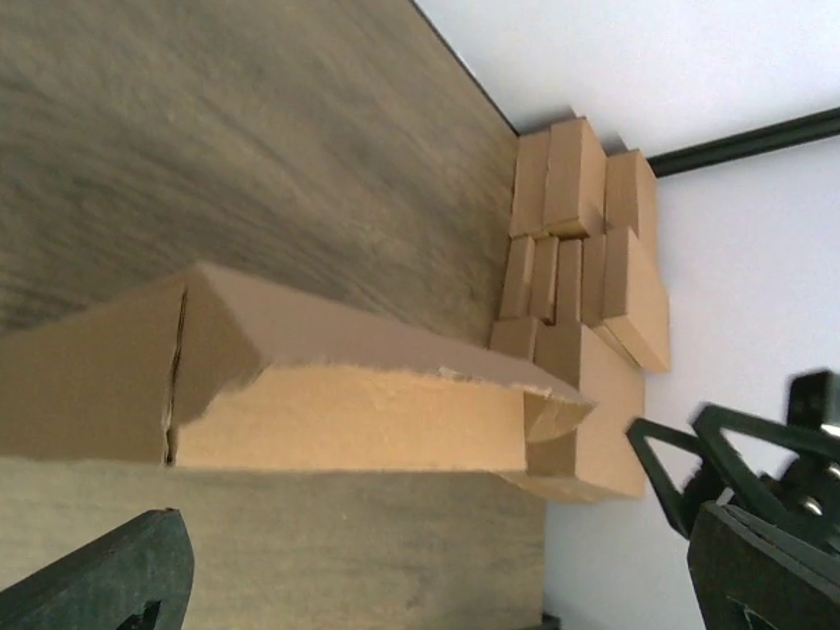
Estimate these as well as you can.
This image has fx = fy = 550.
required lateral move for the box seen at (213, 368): Left
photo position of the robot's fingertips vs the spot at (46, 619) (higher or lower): Higher
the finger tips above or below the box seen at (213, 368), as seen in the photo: Below
